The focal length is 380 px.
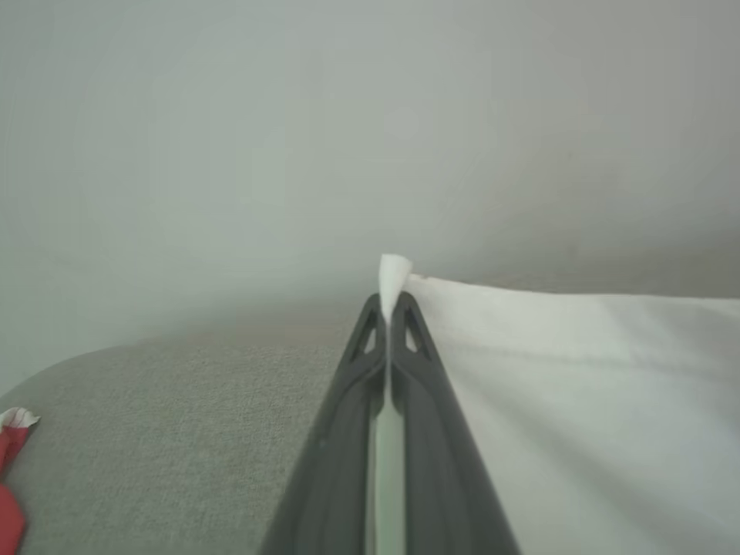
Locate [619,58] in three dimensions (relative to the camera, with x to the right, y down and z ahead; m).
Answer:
(0.210, -0.185, 0.309)

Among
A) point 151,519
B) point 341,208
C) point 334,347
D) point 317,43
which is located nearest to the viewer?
point 151,519

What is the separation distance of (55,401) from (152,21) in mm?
290

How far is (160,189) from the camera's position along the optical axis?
37.0 centimetres

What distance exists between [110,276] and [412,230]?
1.123ft

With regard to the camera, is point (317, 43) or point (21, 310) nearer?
point (317, 43)

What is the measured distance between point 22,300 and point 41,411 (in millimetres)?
268

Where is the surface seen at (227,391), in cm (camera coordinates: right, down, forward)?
(-8.6, 6.9, 22.9)

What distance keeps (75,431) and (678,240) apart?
58.9 centimetres

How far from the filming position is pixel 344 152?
35.3cm

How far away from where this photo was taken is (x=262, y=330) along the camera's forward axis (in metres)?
0.279

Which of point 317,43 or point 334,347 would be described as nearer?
point 334,347

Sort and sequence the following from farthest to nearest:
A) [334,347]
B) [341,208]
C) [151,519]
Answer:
[341,208], [334,347], [151,519]

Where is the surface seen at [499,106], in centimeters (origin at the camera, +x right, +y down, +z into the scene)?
(11.4, -15.0, 33.1)

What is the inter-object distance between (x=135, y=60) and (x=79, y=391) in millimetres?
259

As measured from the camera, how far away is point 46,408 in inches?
10.20

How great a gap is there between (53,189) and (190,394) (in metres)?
0.282

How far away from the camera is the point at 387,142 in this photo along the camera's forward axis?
1.141 ft

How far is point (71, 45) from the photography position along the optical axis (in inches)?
11.71

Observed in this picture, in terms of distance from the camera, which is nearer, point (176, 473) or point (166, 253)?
point (176, 473)

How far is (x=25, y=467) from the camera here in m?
0.219

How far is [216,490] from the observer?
0.177 m

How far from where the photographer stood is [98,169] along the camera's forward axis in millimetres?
357
